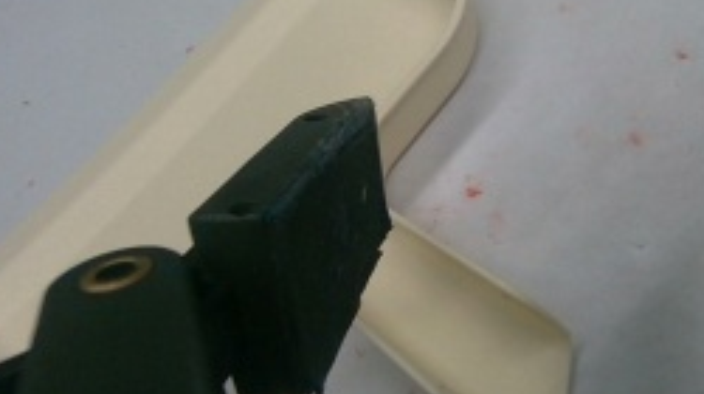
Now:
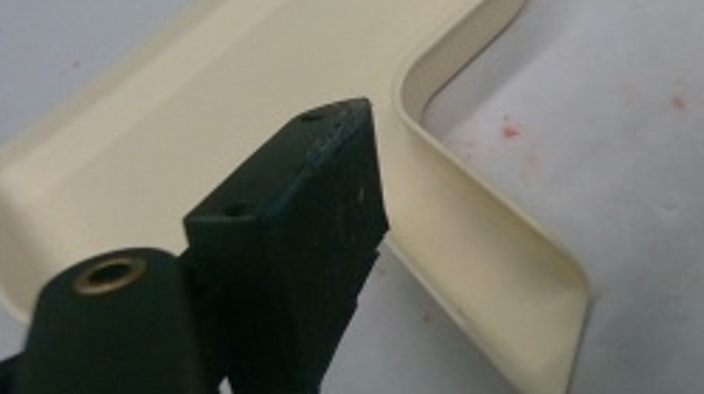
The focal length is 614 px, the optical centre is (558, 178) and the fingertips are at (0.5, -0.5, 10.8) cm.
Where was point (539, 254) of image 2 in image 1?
[514, 315]
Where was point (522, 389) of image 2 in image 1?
out of view
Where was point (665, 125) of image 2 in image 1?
[626, 163]
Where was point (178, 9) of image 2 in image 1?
[131, 112]
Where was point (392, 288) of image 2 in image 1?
[371, 369]
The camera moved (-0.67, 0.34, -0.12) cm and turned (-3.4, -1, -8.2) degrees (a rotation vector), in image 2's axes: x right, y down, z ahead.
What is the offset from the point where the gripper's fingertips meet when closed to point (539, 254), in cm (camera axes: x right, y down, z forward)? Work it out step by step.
Same point in image 1: (514, 315)
Lens distortion: small
Without the rotation = (514, 315) rotated by (3.4, 1, 8.2) degrees = (509, 270)
Parallax in x = 509 - 539 = -30 px
Pixels from centre = 509 - 558 = -49 px
Depth = (focal length · move right - pixels from centre · move ahead) / parallax = (614 · (-0.67) - (-49) · (-0.12)) / (-30) = (-411.38 - 5.88) / (-30) = -417.26 / (-30) = 13.9 cm
Right of the camera = (x - centre x) · depth / focal length = (539 - 558) · 13.9 / 614 = -0.4 cm
Down from the camera = (y - centre y) · depth / focal length = (254 - 178) · 13.9 / 614 = 1.7 cm
From the fingertips = (right, down, depth) - fingertips = (-0.4, 1.7, 13.9) - (0.5, -0.5, 10.8) = (-0.9, 2.2, 3.1) cm
Would closing now pinch that exact spot? no
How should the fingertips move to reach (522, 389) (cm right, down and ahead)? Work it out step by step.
Same point in image 1: out of view, so can't triangulate
Depth ≈ 13.6 cm
Right of the camera = (x - centre x) · depth / focal length = (522 - 558) · 13.6 / 614 = -0.8 cm
Down from the camera = (y - centre y) · depth / focal length = (389 - 178) · 13.6 / 614 = 4.7 cm
From the fingertips = (right, down, depth) - fingertips = (-0.8, 4.7, 13.6) - (0.5, -0.5, 10.8) = (-1.3, 5.2, 2.8) cm
Would closing now pinch that exact spot? no
